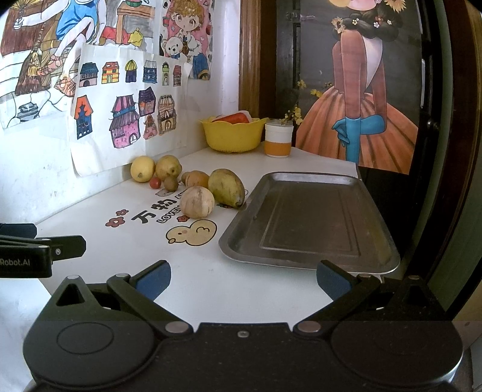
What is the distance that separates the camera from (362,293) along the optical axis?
70 millimetres

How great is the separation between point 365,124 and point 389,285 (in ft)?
3.285

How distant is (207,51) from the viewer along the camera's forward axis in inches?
23.94

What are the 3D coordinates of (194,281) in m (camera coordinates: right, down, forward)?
(-0.049, 0.073, 0.211)

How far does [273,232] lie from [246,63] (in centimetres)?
66.5

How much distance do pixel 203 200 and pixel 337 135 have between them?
82.9 centimetres

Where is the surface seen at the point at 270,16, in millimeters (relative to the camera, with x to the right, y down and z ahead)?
(112, -791, 673)

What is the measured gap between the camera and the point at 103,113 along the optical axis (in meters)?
0.354

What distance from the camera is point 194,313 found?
0.176m

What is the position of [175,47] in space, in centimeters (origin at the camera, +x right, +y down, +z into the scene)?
(-18.6, -43.9, 47.8)

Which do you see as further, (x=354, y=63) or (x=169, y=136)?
(x=354, y=63)

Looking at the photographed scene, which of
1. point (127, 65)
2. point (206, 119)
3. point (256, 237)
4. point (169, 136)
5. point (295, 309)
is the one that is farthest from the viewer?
point (206, 119)

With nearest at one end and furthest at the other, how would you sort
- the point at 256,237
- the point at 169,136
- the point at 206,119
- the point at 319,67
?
the point at 256,237 → the point at 169,136 → the point at 206,119 → the point at 319,67

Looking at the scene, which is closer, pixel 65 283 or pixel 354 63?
pixel 65 283

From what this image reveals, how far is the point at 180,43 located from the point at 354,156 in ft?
2.766

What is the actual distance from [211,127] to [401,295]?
0.628 meters

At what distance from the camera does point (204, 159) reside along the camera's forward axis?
0.619 meters

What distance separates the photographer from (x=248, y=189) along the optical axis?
426 mm

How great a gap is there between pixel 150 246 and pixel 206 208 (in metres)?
0.096

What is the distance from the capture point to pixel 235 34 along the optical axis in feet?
2.130

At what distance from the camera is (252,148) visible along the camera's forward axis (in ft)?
2.199

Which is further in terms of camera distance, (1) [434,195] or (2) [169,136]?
(1) [434,195]

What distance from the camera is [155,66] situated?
1.432ft
